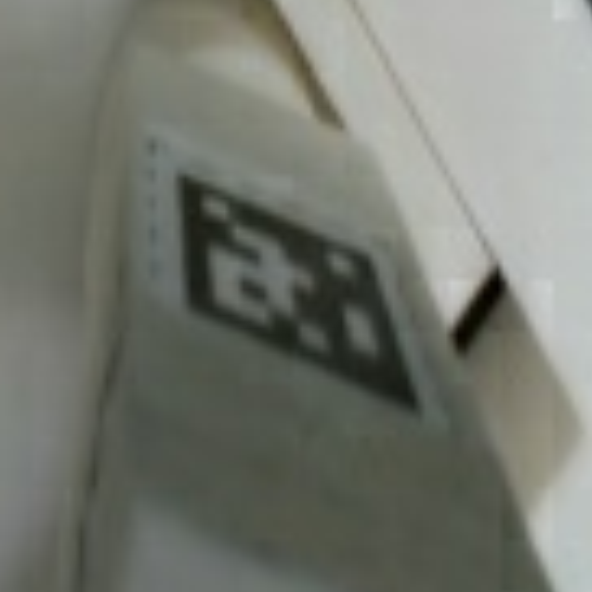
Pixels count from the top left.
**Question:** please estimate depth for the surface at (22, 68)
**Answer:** around 5.8 inches

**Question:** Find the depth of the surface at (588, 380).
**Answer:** around 5.5 inches

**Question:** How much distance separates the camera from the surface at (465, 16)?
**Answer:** around 5.0 inches

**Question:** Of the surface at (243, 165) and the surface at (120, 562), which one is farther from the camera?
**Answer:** the surface at (243, 165)

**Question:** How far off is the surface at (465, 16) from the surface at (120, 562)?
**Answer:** around 3.0 inches

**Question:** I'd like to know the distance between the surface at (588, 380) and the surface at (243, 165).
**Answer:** around 2.2 inches

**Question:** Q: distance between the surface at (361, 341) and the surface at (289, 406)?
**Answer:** around 0.6 inches

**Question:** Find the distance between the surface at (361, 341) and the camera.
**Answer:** around 3.5 inches

